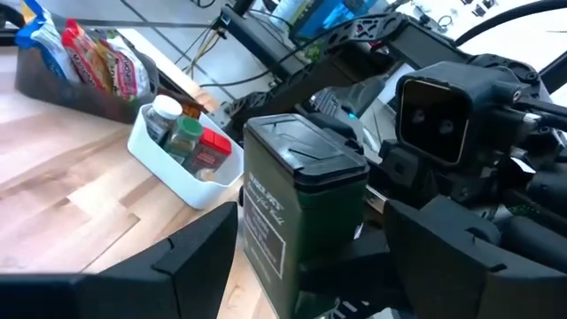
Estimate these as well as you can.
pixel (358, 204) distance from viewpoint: 4 in
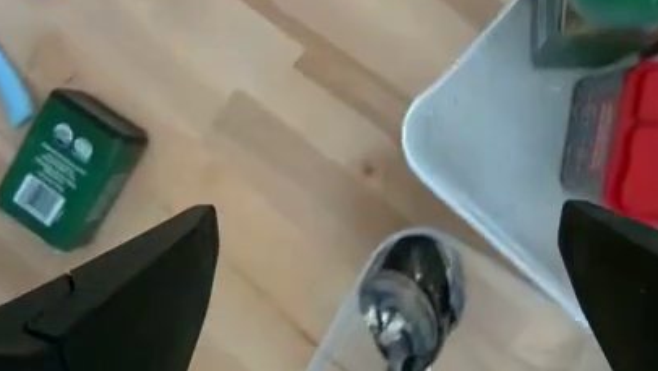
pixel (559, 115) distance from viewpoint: 11 in
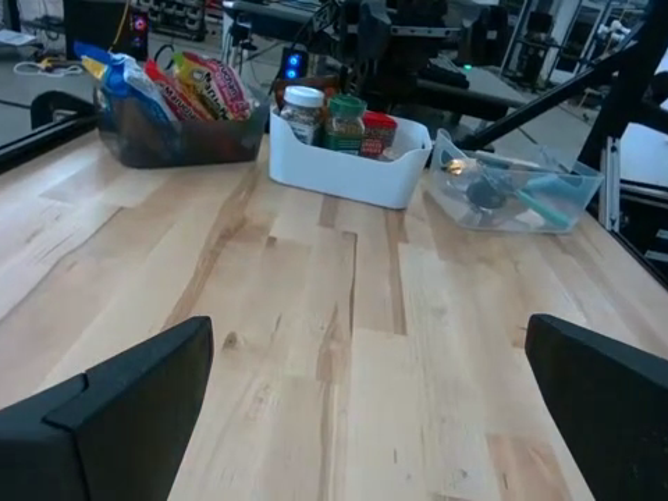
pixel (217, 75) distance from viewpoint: 21 in
